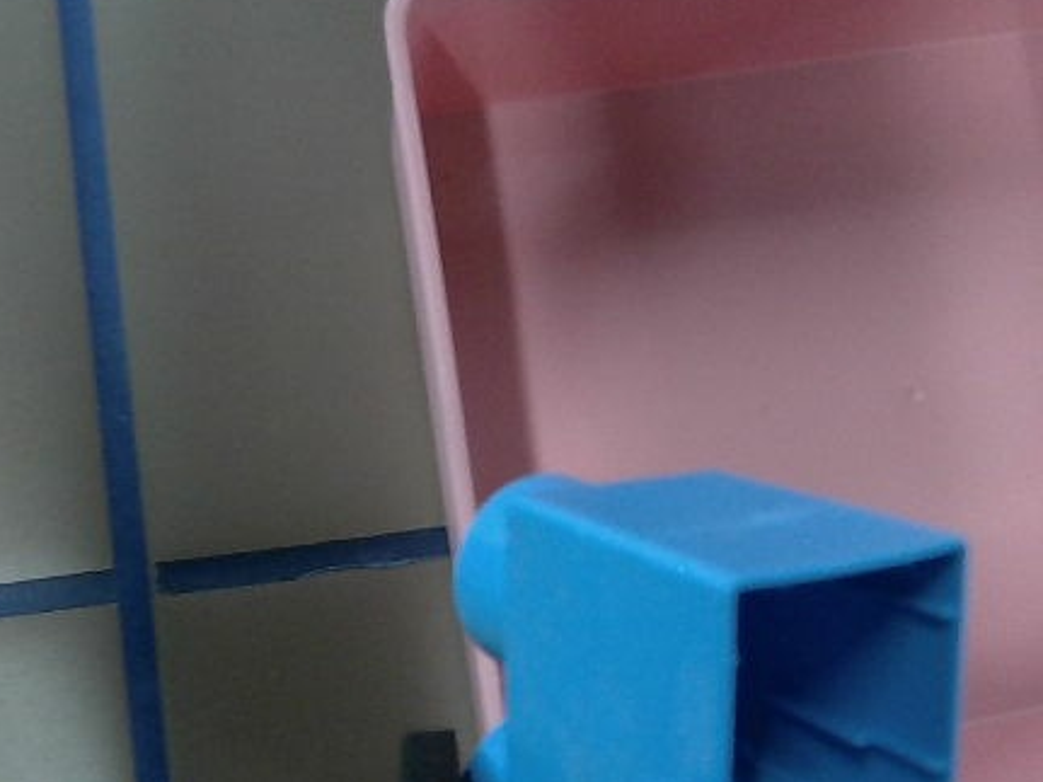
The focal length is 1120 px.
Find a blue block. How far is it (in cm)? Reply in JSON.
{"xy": [729, 650], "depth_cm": 10.6}
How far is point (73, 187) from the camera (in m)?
0.339
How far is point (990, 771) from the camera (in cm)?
33.6
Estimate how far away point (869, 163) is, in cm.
36.2
